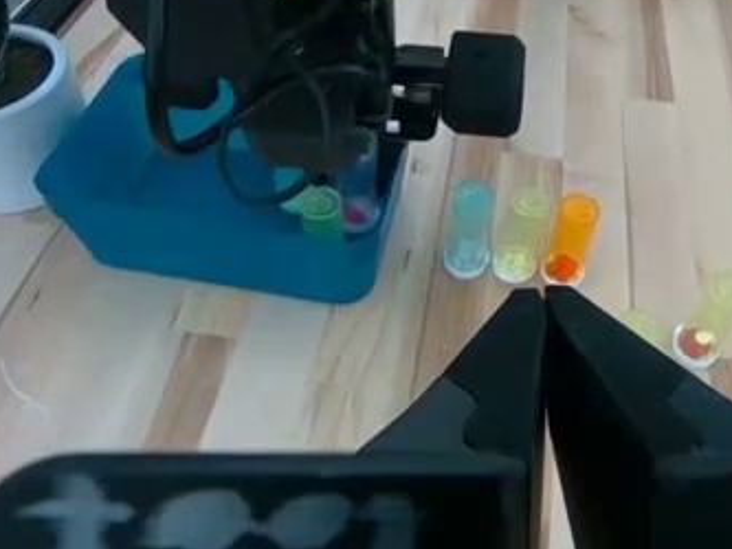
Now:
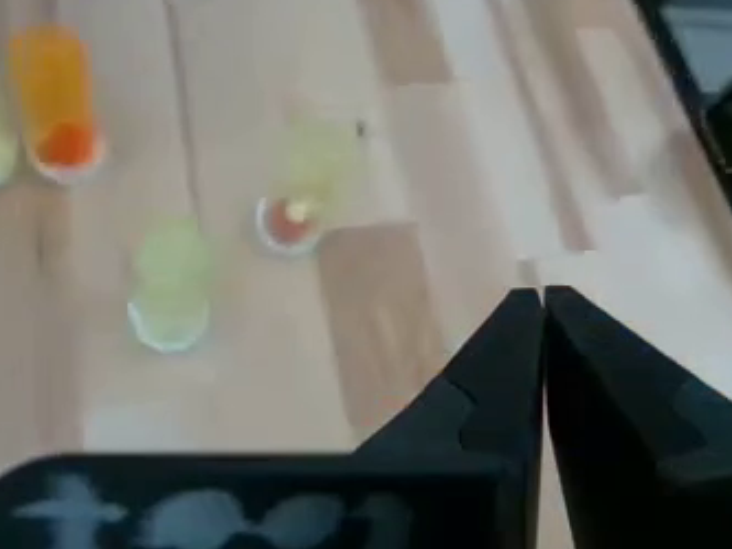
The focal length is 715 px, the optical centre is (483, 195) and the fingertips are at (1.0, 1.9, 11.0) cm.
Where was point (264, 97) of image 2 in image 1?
[684, 259]
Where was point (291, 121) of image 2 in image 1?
[701, 278]
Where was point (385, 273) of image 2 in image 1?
out of view
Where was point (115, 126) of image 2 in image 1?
[587, 262]
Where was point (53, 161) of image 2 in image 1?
[553, 275]
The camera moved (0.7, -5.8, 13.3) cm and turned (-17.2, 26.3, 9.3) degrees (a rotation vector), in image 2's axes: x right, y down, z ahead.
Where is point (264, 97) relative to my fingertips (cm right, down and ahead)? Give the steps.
Same point in image 1: (684, 259)
Lens distortion: small
With the camera's turn undone = (684, 259) rotated by (17.2, -26.3, -9.3) degrees = (338, 33)
Parallax in x = 338 - 264 = 74 px
Pixels from centre = 338 - 483 = -145 px
Depth = (focal length × move right - pixels from centre × move ahead) / parallax = (715 × 0.7 - (-145) × 13.3) / 74 = (500.5 - (-1928.5)) / 74 = 2429 / 74 = 32.8 cm
Right of the camera = (x - centre x) × depth / focal length = (264 - 483) × 32.8 / 715 = -10.0 cm
Down from the camera = (y - centre y) × depth / focal length = (97 - 195) × 32.8 / 715 = -4.5 cm
Offset = (right, down, depth) - fingertips = (-10.0, -4.5, 32.8) - (1.0, 1.9, 11.0) = (-11.0, -6.4, 21.8) cm
Would the fingertips close on that exact spot? no
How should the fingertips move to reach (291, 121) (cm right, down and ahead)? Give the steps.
Same point in image 1: (701, 278)
Lens distortion: small
With the camera's turn undone = (701, 278) rotated by (17.2, -26.3, -9.3) degrees = (358, 50)
Parallax in y = 50 - 121 = -71 px
Pixels from centre = 50 - 195 = -145 px
Depth = (focal length × move down - pixels from centre × move ahead) / parallax = (715 × (-5.8) - (-145) × 13.3) / (-71) = (-4147 - (-1928.5)) / (-71) = -2218.5 / (-71) = 31.2 cm
Right of the camera = (x - centre x) × depth / focal length = (291 - 483) × 31.2 / 715 = -8.4 cm
Down from the camera = (y - centre y) × depth / focal length = (121 - 195) × 31.2 / 715 = -3.2 cm
Offset = (right, down, depth) - fingertips = (-8.4, -3.2, 31.2) - (1.0, 1.9, 11.0) = (-9.4, -5.1, 20.2) cm
Would the fingertips close on that exact spot? no
